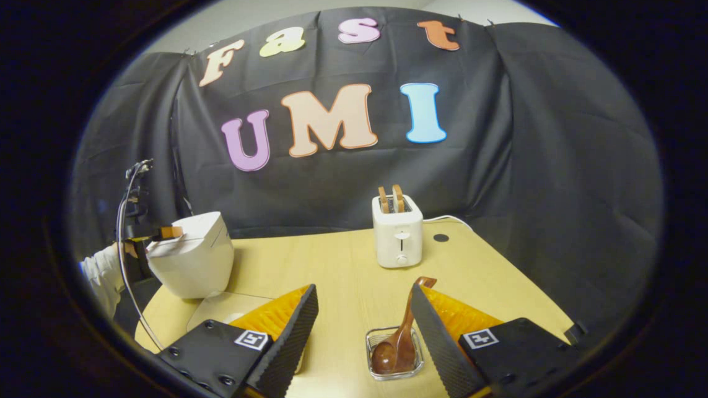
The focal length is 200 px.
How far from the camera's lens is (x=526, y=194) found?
1.974 feet

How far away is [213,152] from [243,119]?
209mm

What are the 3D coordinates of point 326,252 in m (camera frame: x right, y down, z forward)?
(-0.088, 0.191, 0.611)

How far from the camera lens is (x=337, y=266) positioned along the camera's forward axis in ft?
1.757

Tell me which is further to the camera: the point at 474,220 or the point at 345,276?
the point at 474,220

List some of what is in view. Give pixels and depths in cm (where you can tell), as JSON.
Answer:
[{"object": "toaster", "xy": [397, 231], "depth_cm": 46.0}, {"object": "wooden spoon", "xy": [399, 343]}, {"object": "clear chopstick holder", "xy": [375, 372]}, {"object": "desk", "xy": [343, 271], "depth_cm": 50.9}]

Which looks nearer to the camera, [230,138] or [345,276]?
[345,276]

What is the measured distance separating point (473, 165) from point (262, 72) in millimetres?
1012

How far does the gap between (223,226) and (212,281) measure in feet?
0.674

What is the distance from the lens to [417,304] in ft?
0.374

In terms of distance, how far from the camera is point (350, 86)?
2.258ft

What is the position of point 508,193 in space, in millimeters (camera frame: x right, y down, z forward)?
(677, -37, 689)

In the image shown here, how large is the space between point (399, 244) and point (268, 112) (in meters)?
0.735

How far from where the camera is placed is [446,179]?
2.428 feet

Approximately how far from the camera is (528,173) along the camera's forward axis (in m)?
0.581

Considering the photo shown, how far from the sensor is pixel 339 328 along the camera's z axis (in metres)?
0.316

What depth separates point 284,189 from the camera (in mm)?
804
